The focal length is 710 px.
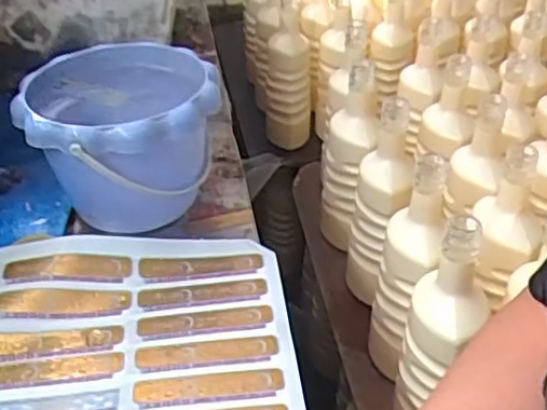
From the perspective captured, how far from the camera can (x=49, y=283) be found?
496 mm

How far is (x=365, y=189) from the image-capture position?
833 millimetres

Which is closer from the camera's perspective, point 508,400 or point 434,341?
point 508,400

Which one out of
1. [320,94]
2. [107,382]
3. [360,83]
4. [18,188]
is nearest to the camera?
[107,382]

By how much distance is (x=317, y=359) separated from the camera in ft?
3.543

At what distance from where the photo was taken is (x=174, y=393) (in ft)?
1.417

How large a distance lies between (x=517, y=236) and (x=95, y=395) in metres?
0.452

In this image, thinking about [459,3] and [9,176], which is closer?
[9,176]

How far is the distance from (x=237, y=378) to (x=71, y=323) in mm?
126

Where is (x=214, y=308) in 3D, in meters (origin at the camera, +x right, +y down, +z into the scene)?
(-0.042, 0.072, 0.493)

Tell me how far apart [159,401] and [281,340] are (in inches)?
3.48

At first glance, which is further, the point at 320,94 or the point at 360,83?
the point at 320,94

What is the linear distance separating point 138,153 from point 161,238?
0.265 ft

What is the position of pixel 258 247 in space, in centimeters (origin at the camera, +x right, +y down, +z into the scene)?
(-1.2, 3.3, 54.2)

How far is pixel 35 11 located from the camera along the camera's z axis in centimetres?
67.3

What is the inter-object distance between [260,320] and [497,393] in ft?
0.701

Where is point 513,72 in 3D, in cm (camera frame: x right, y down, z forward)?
(30.2, -16.7, 89.8)

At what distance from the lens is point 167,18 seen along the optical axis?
73.0 centimetres

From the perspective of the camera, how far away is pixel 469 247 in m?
0.577

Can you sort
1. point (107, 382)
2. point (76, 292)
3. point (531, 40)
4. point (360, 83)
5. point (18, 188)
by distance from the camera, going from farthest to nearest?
point (531, 40), point (360, 83), point (18, 188), point (76, 292), point (107, 382)

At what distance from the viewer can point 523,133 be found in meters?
0.888

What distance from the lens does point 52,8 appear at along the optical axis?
67.0cm

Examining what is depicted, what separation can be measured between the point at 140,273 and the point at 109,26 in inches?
11.81
